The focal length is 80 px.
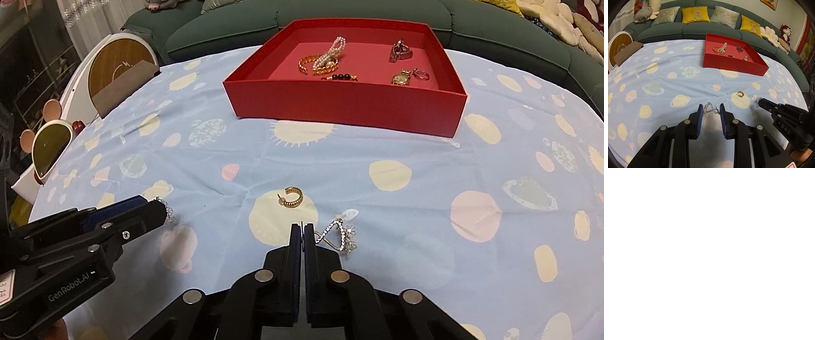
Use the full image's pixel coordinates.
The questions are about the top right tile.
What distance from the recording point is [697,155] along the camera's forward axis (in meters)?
0.101

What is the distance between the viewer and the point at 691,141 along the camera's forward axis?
116 mm

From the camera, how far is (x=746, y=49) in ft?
1.300

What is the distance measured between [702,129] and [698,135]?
7.0 centimetres

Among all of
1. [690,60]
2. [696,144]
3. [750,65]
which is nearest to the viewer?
[696,144]

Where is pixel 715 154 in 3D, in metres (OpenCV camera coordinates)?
(0.007, 0.122, 0.107)

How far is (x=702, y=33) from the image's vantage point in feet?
2.404

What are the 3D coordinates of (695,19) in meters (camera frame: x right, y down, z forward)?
(-0.238, -0.963, 0.829)

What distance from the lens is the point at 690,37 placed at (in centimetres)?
75.6

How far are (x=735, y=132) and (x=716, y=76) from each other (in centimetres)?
17.4

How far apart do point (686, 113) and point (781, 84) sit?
0.412 metres

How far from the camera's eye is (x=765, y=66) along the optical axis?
235mm

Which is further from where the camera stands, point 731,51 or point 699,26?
point 699,26

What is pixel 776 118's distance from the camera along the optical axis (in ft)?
0.271

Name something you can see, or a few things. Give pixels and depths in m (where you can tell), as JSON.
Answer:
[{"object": "silver triangular crystal earring", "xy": [711, 109], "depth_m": 0.163}, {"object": "brown box", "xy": [627, 53]}, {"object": "green sofa", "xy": [685, 28], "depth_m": 0.696}]

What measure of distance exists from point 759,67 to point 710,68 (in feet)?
0.558

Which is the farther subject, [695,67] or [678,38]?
[678,38]

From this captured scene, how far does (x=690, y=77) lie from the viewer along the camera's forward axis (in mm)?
207
